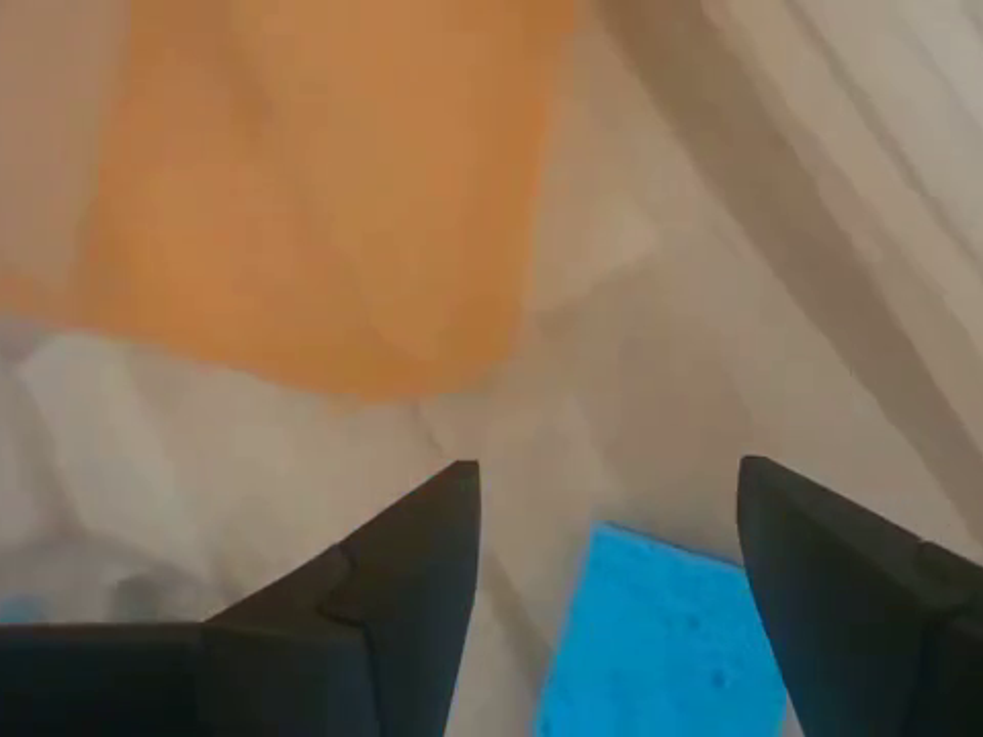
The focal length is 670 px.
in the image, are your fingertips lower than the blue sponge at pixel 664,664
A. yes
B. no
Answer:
B
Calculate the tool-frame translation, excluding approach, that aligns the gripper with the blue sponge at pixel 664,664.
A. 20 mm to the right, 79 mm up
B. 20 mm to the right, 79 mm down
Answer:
B
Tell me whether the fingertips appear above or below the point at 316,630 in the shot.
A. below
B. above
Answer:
B
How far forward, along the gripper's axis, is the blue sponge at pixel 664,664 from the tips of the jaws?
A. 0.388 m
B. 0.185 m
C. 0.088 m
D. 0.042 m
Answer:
D
